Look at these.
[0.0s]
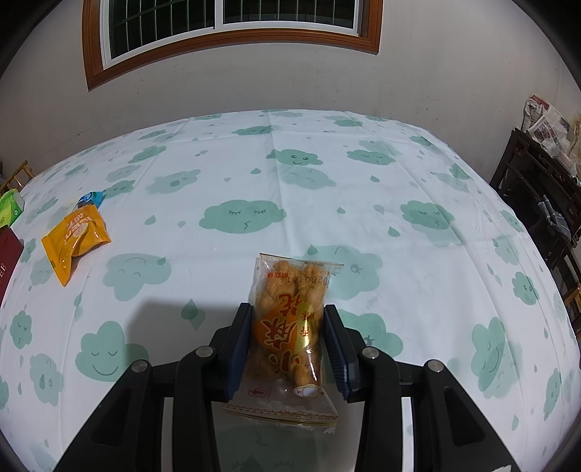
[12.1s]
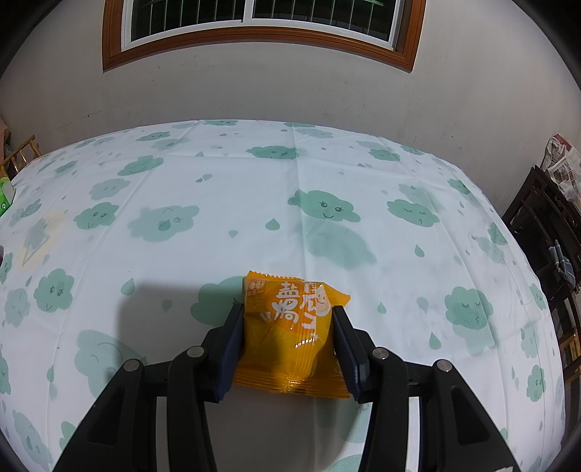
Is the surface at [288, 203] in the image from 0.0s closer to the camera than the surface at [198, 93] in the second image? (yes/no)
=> Yes.
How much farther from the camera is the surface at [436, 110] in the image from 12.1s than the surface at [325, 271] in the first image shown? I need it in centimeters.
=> 66cm.
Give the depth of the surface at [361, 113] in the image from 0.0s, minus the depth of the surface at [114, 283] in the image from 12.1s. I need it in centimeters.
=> 84cm.
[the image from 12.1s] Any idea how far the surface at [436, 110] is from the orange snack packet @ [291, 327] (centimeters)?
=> 128cm.
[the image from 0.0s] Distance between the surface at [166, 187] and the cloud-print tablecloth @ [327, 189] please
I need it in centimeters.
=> 17cm.
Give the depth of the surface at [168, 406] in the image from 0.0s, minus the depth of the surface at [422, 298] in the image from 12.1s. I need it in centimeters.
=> -6cm.
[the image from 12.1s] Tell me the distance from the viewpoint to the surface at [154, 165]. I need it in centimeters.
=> 23cm.
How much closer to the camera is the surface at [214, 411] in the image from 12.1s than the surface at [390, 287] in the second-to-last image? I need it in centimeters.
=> 5cm.
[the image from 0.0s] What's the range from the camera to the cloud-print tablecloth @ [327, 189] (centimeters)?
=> 21cm.
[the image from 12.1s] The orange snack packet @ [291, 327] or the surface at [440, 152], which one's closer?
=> The orange snack packet @ [291, 327].
